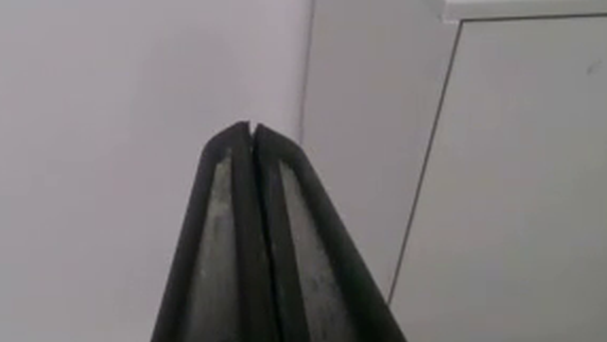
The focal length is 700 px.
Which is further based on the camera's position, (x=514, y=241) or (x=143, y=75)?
(x=143, y=75)

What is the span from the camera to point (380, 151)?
47.8cm

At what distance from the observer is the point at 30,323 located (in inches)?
33.10

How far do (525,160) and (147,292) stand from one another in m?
0.539

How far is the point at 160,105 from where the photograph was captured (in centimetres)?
66.9

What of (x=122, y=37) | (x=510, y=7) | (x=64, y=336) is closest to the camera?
(x=510, y=7)

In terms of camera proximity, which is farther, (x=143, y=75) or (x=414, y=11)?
(x=143, y=75)

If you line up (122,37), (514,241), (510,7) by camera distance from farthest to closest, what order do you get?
1. (122,37)
2. (514,241)
3. (510,7)

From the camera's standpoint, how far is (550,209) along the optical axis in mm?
455

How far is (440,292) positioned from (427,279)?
0.019 m

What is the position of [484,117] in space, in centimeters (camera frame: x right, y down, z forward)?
(9.5, -2.8, 39.3)

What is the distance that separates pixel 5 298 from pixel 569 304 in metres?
0.616

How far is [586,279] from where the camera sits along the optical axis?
0.517 meters

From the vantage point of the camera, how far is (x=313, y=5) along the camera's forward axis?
63.6 cm

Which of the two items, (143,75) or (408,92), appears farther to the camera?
(143,75)

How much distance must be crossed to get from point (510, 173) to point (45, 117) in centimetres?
43.6

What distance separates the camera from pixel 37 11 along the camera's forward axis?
58.3 cm

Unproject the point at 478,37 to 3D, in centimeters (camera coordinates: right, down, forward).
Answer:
(8.5, -6.6, 36.2)

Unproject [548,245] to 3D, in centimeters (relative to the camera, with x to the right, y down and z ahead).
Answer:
(15.6, 4.8, 47.9)

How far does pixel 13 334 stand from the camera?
2.777ft

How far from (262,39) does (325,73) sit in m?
0.086

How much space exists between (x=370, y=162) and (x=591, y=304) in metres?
0.197

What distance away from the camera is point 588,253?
0.498m
